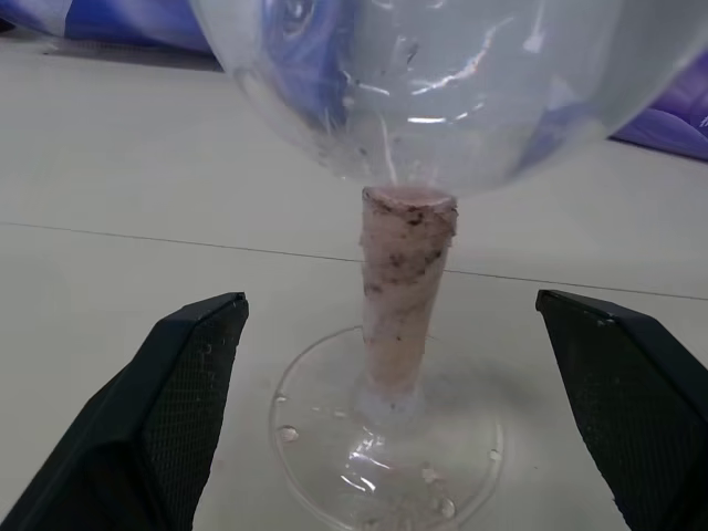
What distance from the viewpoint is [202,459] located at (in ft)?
0.242

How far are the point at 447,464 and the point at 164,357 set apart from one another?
0.309 feet

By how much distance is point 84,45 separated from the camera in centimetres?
44.9

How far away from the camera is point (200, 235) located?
20.9cm

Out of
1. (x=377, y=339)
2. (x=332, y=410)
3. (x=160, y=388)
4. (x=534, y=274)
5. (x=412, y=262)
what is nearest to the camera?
(x=160, y=388)

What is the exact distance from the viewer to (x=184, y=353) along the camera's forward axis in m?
0.068

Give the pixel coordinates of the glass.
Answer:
(413, 199)

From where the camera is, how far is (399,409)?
13.9 cm

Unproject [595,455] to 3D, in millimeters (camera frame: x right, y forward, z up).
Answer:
(45, 79, -35)

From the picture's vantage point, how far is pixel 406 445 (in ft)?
0.428

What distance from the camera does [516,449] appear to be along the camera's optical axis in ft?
0.426

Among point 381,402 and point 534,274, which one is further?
point 534,274

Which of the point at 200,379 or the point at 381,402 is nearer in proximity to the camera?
the point at 200,379

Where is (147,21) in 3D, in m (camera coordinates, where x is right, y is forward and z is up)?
(-0.172, 0.366, 0.208)

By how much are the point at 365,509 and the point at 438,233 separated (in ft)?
0.268

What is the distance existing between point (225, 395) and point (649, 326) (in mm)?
78

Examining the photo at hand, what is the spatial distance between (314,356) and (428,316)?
6.1cm

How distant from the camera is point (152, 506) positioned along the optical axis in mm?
60
